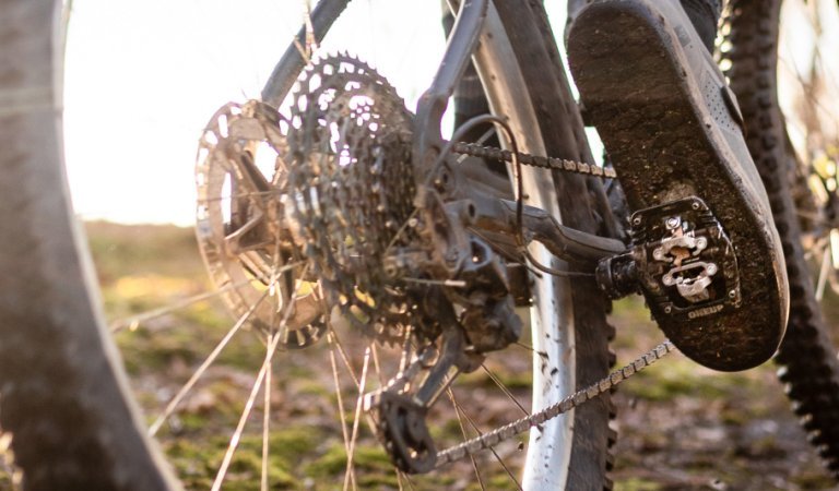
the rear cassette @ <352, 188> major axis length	0.20 m.
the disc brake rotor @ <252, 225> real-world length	0.18 m.
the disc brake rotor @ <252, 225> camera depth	1.28 m.
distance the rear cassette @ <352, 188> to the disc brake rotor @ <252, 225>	0.12 m.
